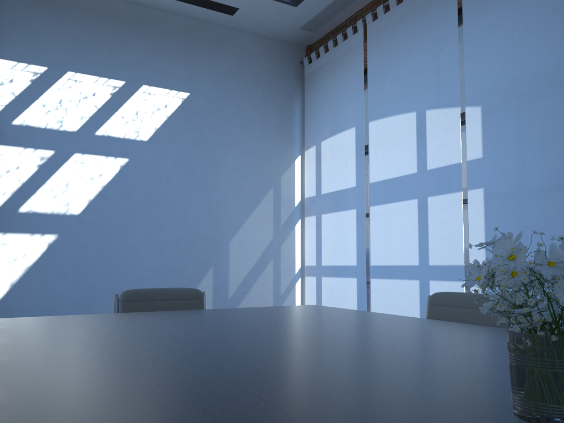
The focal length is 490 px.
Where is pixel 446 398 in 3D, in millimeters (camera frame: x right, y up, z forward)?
(305, -309, 901)

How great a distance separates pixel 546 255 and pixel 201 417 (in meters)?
0.58

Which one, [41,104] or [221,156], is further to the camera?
[221,156]

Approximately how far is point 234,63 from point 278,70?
624 millimetres

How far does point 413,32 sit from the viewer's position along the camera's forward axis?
185 inches

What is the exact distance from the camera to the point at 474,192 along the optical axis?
4004 mm

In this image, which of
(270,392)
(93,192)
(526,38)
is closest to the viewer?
(270,392)

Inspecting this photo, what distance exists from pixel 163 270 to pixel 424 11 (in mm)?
3742

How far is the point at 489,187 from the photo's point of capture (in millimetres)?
3880

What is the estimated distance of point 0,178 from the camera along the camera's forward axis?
185 inches

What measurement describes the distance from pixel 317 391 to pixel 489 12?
398 centimetres

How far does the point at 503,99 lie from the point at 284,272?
3313 millimetres

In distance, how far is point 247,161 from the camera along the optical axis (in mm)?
6033

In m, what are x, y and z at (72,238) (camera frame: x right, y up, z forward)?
(-2.14, -0.08, 4.99)

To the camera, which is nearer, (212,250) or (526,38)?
(526,38)

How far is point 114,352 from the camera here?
1383 mm

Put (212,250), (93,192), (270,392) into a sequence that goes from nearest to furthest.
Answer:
(270,392)
(93,192)
(212,250)

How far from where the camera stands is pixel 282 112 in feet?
20.8

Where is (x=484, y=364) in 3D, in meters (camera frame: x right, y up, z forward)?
(0.50, -0.33, 1.22)

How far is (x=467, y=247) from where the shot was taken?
4.72 metres

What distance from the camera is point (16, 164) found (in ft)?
15.7

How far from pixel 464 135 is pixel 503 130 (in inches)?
40.9

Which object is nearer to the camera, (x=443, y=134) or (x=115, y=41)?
(x=443, y=134)
